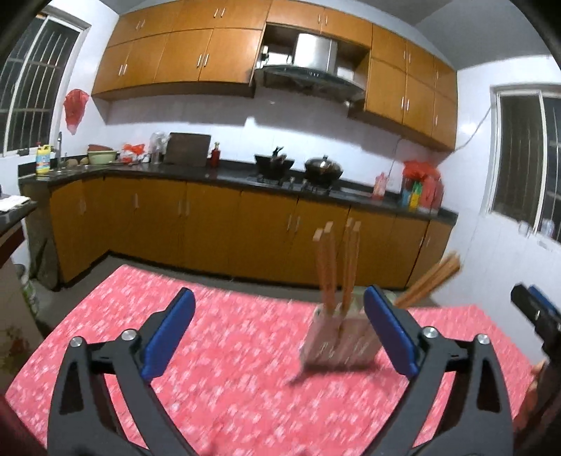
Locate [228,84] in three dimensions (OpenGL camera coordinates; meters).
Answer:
(-0.397, 1.100, -1.361)

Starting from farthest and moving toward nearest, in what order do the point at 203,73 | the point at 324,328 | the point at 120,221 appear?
the point at 120,221 → the point at 203,73 → the point at 324,328

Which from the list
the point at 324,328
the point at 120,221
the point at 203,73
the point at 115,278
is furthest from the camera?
the point at 120,221

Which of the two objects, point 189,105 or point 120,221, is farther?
point 189,105

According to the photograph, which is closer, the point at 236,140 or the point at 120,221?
the point at 120,221

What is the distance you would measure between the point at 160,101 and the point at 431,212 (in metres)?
2.837

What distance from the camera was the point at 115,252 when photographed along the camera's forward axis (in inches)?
56.97

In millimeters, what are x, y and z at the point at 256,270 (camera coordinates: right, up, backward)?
(-175, -313, -1567)

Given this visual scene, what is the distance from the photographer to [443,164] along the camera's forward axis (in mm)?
1749

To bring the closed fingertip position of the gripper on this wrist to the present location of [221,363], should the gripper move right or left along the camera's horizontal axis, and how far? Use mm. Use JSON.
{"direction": "left", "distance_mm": 95}

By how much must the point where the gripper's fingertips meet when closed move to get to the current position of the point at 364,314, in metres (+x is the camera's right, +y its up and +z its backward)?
(0.117, -0.084, -0.136)

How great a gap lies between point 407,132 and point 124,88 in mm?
2621

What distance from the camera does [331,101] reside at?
5.671 feet

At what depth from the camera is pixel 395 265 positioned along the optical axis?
164.7cm

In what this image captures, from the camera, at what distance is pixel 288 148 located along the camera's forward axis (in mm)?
1844

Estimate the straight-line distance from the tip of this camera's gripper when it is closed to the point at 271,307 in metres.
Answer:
0.367

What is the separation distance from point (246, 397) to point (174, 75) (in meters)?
1.920

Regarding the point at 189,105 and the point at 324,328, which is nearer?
the point at 324,328

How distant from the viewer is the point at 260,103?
1707mm

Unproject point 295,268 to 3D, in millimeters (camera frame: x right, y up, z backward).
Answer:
(117, -303, -1583)

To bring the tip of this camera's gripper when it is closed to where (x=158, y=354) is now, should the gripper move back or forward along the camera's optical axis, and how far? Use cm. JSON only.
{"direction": "back", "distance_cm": 6.4}

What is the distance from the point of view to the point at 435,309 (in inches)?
20.56

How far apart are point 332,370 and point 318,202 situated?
1.210m

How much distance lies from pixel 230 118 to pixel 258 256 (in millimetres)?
1236

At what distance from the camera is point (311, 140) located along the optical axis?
183.6 centimetres

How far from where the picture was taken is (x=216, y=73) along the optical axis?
127.2cm

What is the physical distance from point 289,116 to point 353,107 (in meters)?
0.592
